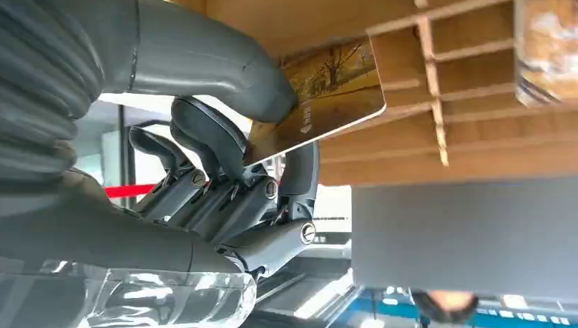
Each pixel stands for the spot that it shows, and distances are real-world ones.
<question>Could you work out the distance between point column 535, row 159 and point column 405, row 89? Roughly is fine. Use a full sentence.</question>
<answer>Measured point to point, point column 535, row 159 and point column 405, row 89 are 0.10m apart.</answer>
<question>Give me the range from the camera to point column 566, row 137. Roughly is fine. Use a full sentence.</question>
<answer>Point column 566, row 137 appears at a camera distance of 0.17m.</answer>
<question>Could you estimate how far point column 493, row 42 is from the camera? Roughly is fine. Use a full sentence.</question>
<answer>In camera coordinates, point column 493, row 42 has a depth of 0.12m.</answer>
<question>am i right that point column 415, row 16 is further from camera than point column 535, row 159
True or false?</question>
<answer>false</answer>
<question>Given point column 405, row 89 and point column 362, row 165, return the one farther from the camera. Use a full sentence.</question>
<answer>Of point column 405, row 89 and point column 362, row 165, the more distant from the viewpoint is point column 362, row 165.</answer>
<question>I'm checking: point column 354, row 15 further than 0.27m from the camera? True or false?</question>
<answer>false</answer>
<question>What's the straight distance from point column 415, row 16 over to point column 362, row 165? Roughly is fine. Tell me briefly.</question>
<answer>Straight-line distance, point column 415, row 16 to point column 362, row 165: 0.14m.</answer>
